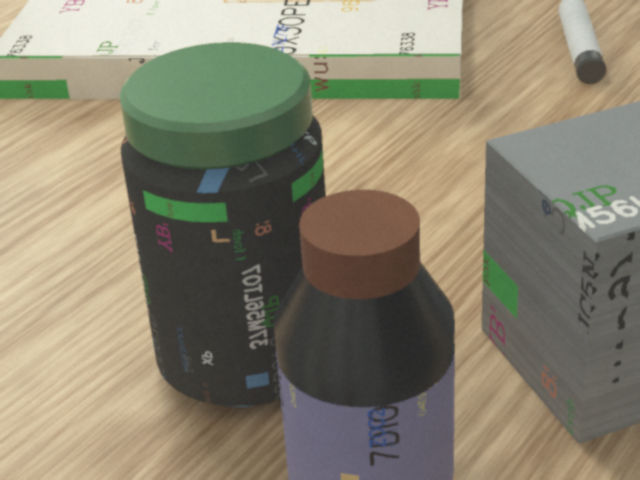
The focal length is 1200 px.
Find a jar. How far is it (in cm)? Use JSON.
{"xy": [219, 208], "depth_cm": 34.3}
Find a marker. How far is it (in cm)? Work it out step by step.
Location: (582, 41)
Endpoints: (568, 45), (595, 37)
Apparent span = √((595 − 568)² + (45 − 37)²) = 28 px
Physical span ≈ 1.4 cm
Depth = focal length × physical span ÷ apparent span = 1200 × 1.4 ÷ 28 = 60.0 cm
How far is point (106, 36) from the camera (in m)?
0.588
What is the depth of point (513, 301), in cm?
38.7
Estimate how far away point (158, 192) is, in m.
0.345
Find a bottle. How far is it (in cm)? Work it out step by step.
Location: (365, 347)
Endpoints: (275, 334), (454, 334)
Apparent span = 454 − 275 = 179 px
Physical span ≈ 4.6 cm
Depth = focal length × physical span ÷ apparent span = 1200 × 4.6 ÷ 179 = 30.8 cm
